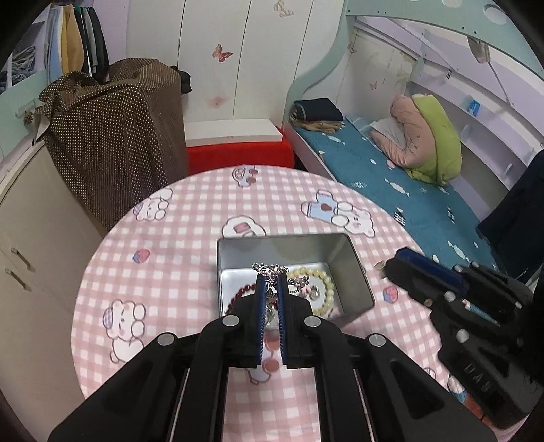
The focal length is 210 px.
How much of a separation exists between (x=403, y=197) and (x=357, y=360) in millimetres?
1142

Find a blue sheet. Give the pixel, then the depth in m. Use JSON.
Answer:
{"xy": [408, 190], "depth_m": 1.025}

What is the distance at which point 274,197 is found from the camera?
359 mm

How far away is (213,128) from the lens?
4.021ft

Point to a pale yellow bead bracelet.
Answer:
(329, 288)

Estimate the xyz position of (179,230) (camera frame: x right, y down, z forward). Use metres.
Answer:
(-0.137, 0.003, 0.286)

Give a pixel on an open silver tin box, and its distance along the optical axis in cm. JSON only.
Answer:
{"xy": [357, 271], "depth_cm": 20.9}

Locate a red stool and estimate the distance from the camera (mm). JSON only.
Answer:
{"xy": [238, 153], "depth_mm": 1207}

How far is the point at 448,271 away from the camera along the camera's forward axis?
0.099 metres

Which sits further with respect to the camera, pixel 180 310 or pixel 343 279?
pixel 343 279

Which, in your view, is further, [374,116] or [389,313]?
[374,116]

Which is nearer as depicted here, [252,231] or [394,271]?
[394,271]

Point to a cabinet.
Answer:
(33, 238)

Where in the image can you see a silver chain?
(270,269)

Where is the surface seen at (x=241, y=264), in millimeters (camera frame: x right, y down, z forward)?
(-39, 44, 249)

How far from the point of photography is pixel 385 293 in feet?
0.861

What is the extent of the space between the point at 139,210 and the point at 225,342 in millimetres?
312

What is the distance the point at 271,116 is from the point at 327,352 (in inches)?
64.34

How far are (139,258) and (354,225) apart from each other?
0.342 meters

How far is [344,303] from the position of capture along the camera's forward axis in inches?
9.28

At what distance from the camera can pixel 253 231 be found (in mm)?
305

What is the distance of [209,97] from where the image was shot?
1183 millimetres

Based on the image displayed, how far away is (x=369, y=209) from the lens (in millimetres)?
378
